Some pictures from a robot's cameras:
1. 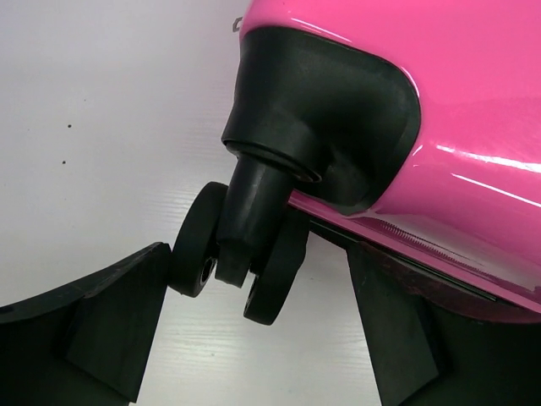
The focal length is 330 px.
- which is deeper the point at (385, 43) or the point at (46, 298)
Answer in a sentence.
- Given the point at (385, 43) and the point at (46, 298), the farther one from the lens is the point at (385, 43).
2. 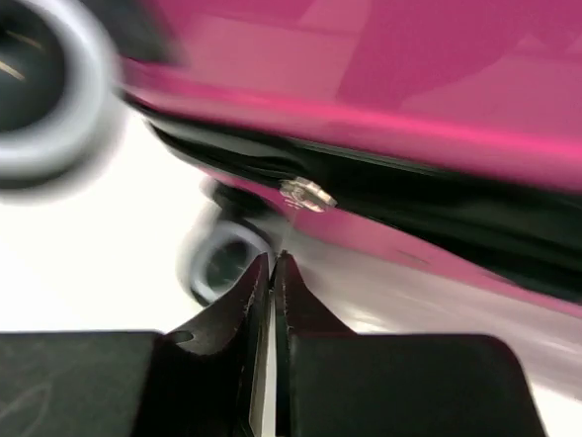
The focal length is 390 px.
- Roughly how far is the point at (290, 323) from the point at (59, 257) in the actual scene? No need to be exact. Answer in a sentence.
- The distance separating the point at (290, 323) and the point at (59, 257) is roughly 0.31m.
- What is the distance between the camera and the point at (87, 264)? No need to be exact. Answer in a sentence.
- The camera is separated from the point at (87, 264) by 0.31m.
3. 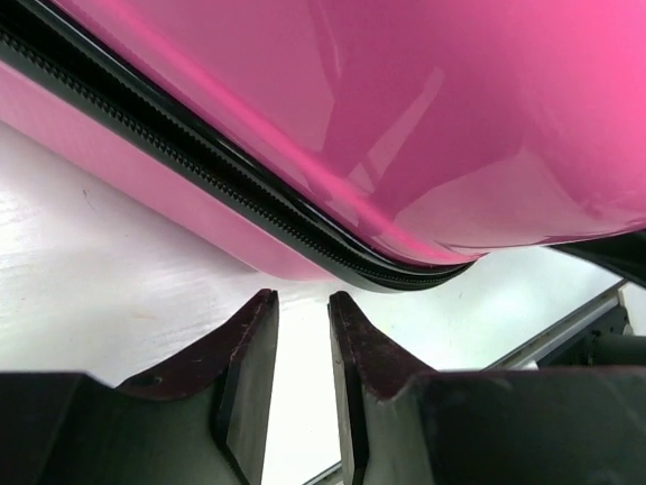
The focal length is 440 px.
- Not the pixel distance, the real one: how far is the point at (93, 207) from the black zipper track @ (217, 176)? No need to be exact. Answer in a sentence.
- The point at (93, 207) and the black zipper track @ (217, 176) sit about 0.10m from each other.
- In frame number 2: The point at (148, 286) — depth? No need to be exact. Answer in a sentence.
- The distance between the lens and the point at (148, 286) is 0.28m.
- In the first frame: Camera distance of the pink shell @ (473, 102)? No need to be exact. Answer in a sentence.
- The range from the camera to the pink shell @ (473, 102) is 0.11m.
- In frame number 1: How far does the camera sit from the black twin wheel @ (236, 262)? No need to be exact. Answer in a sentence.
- The range from the camera to the black twin wheel @ (236, 262) is 0.13m.
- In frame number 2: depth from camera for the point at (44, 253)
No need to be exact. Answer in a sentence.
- The point at (44, 253) sits 0.33m from the camera.
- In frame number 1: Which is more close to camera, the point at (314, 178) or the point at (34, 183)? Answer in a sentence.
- From the camera's viewpoint, the closer of the point at (314, 178) and the point at (34, 183) is the point at (314, 178).
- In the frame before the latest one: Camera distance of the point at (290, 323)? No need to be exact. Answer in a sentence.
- Seen from the camera, the point at (290, 323) lies at a depth of 0.08m.
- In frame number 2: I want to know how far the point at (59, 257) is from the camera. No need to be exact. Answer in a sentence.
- The depth of the point at (59, 257) is 0.32m.
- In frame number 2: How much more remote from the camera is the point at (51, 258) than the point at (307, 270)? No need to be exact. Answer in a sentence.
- The difference in camera distance, the point at (51, 258) minus the point at (307, 270), is 0.08m.
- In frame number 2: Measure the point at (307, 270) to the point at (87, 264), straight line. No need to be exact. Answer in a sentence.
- The real-world distance between the point at (307, 270) and the point at (87, 264) is approximately 0.19m.
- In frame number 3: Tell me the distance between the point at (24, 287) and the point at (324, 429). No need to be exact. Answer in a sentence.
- Taking depth into account, the point at (24, 287) and the point at (324, 429) are 0.18m apart.
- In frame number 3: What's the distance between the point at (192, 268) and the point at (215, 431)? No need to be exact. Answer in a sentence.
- A string stretched from the point at (192, 268) to the point at (215, 431) would measure 0.17m.
